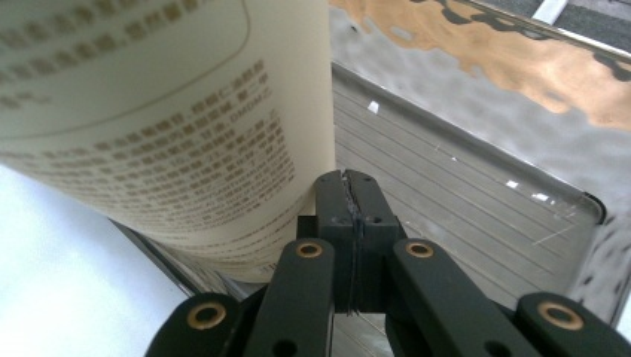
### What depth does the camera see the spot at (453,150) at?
18.6 cm

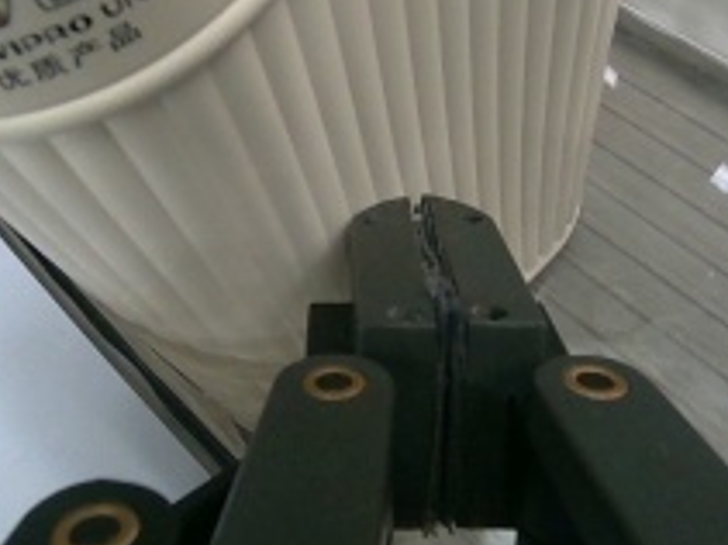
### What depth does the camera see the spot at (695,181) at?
18.0 cm

